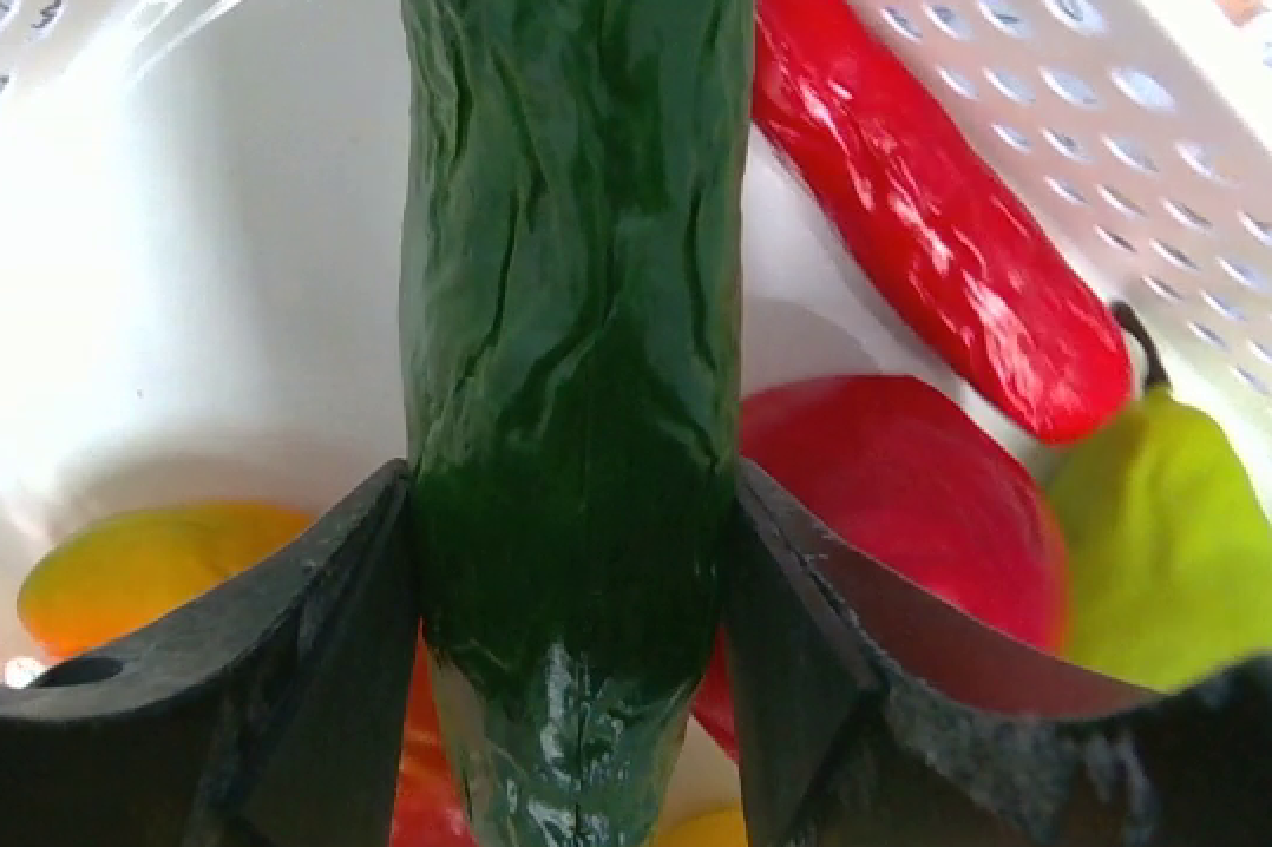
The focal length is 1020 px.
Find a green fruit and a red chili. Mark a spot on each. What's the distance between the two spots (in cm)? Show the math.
Green fruit: pixel (1185, 591), depth: about 18.3 cm
Red chili: pixel (942, 237), depth: about 18.1 cm
Difference across the image: about 7.8 cm
Depth difference = 18.3 - 18.1 = 0.2 cm
Distance = sqrt(difference across the image^2 + depth difference^2) = sqrt(7.8^2 + 0.2^2) = 7.8 cm
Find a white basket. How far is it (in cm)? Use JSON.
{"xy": [109, 350], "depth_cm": 19.2}
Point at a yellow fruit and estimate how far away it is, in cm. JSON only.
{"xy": [142, 557], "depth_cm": 17.7}
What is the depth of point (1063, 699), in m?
0.063
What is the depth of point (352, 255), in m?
0.192
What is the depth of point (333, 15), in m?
0.179
